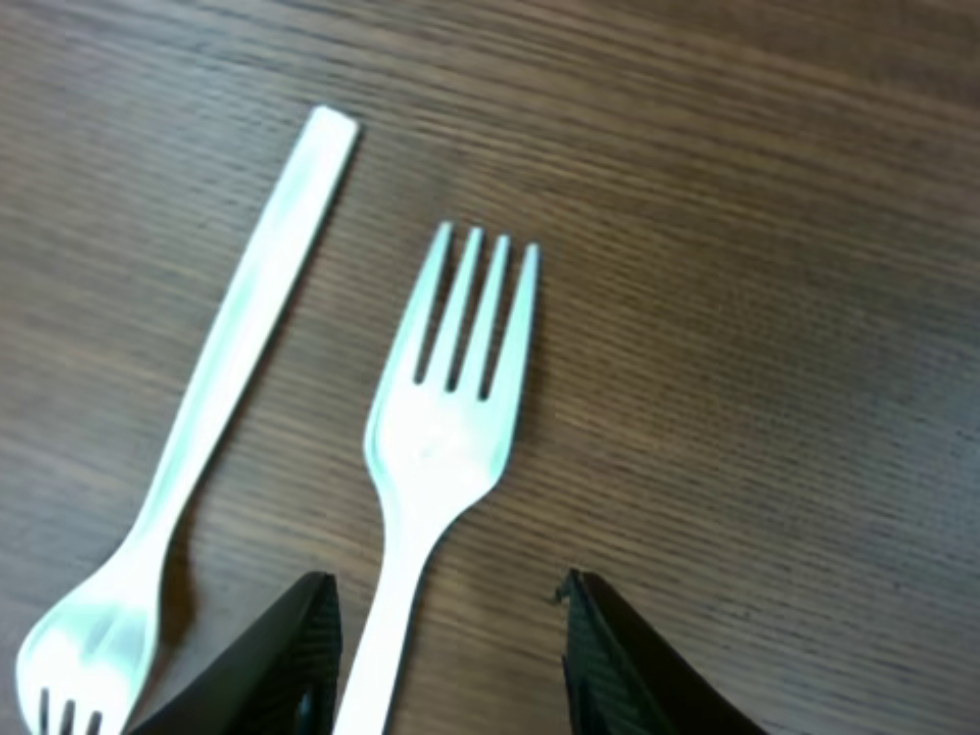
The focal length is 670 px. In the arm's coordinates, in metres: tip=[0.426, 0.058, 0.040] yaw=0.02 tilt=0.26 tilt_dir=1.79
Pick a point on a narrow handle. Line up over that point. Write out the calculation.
Narrow handle: pixel (278, 248)
Where the gripper would land: (463, 503)
Offset right in the picture ≈ -0.039 m
Offset up in the picture ≈ 0.050 m
Picture right, in the arm's axes = (cos(yaw), sin(yaw)) = (cos(0.02), sin(0.02)) = (1.000, 0.020)
Picture up, in the arm's axes = (-sin(yaw), cos(yaw)) = (-0.020, 1.000)
Move = offset right × picture right + offset up × picture up = -0.039 × (1.000, 0.020) + 0.050 × (-0.020, 1.000) = (-0.040, 0.049) m
Target = tip + move = (0.426, 0.058) + (-0.040, 0.049) = (0.386, 0.107) m
Distance to move = √((-0.040)² + 0.049²) = 0.063 m
Lined up before the move (within 0.02 m)? 0.063 ≥ 0.02, so no
